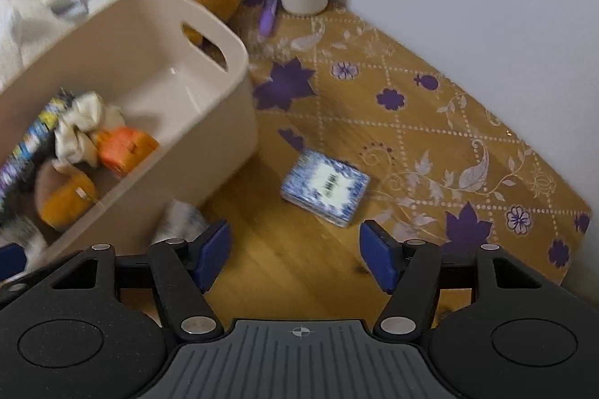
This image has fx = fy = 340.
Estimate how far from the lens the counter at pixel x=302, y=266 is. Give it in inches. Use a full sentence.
The counter at pixel x=302, y=266 lies at roughly 10.6 inches from the camera.
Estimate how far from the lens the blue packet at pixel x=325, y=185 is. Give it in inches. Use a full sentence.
The blue packet at pixel x=325, y=185 lies at roughly 11.1 inches from the camera.
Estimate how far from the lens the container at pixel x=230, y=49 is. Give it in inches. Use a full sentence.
The container at pixel x=230, y=49 lies at roughly 10.2 inches from the camera.
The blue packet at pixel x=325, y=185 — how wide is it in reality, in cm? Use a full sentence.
The blue packet at pixel x=325, y=185 measures 6.5 centimeters across.
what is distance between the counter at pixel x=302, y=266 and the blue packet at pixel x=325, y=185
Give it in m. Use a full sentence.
Measured in 3D, the distance from the counter at pixel x=302, y=266 to the blue packet at pixel x=325, y=185 is 0.071 meters.
